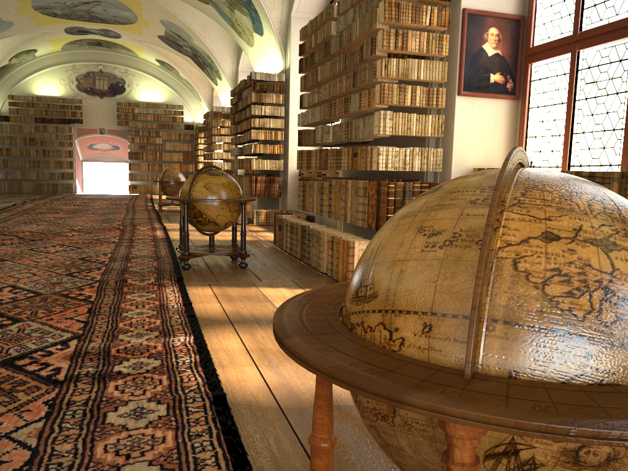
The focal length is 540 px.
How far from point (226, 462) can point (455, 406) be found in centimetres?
187

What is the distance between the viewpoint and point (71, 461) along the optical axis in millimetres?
2485

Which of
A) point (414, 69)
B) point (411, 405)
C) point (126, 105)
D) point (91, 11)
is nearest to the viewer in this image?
point (411, 405)

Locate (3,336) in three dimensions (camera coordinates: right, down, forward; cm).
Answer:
(-244, 71, 426)

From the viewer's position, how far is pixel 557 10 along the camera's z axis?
614cm

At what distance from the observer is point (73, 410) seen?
2992 mm

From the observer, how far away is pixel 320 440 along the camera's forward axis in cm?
175

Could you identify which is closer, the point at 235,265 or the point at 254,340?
the point at 254,340

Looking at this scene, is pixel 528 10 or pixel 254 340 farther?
pixel 528 10

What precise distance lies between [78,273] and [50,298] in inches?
55.2

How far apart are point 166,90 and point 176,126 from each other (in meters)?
2.19

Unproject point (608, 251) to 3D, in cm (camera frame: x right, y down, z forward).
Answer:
(59, 1, 109)

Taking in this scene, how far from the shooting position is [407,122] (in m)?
6.40

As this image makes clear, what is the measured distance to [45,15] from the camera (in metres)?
21.7

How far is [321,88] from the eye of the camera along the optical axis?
8.49m

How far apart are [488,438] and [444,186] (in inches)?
24.0

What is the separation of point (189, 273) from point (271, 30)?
8776 mm

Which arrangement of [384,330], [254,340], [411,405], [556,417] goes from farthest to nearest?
[254,340]
[384,330]
[411,405]
[556,417]

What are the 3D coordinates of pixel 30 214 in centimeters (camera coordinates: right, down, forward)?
(-795, -90, 1523)

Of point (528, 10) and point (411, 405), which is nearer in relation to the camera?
point (411, 405)

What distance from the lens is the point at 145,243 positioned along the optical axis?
988cm

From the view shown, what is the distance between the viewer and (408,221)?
1.32 m

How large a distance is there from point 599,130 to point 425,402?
18.4ft
